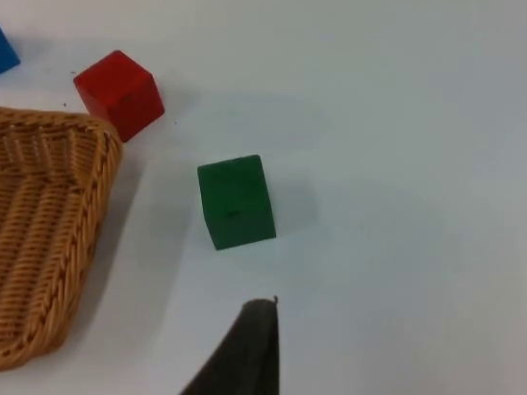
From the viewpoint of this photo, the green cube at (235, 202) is 422 millimeters away.
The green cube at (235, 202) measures 48 millimeters across.
